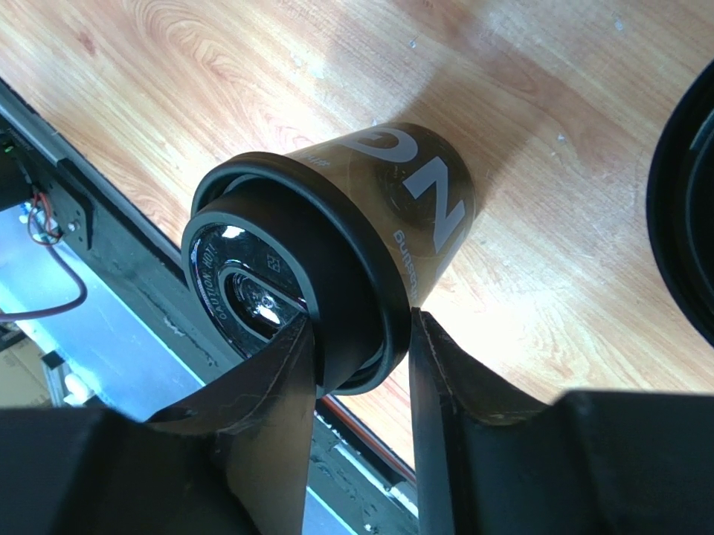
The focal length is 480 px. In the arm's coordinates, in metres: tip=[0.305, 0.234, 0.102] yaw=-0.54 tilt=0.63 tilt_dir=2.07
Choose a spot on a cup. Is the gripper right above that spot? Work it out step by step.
Cup: at (399, 212)
Spot straight below the gripper: (358, 320)
Error right in the picture: about 0.001 m
Error up in the picture: about 0.027 m
Picture right, in the arm's axes = (cos(yaw), sin(yaw)) = (cos(-0.54), sin(-0.54)) = (0.858, -0.514)
Picture up, in the arm's axes = (-sin(yaw), cos(yaw)) = (0.514, 0.858)
Move = error right * picture right + error up * picture up = 0.001 * (0.858, -0.514) + 0.027 * (0.514, 0.858) = (0.015, 0.023) m
Target = tip + move = (0.305, 0.234) + (0.015, 0.023) = (0.320, 0.257) m
Length of the move = sqrt(0.015^2 + 0.023^2) = 0.027 m
Lined up (within 0.02 m)? 0.027 >= 0.02, so no
